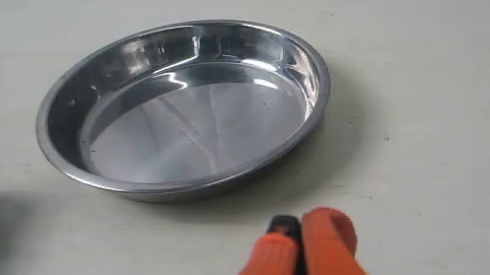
By how much, and which way, is the steel bowl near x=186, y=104 off to the side of the gripper? -> Left by 10.2 cm.
How far does the arm still need to advance before the fingertips are even with the steel bowl? -> 32.1 cm.
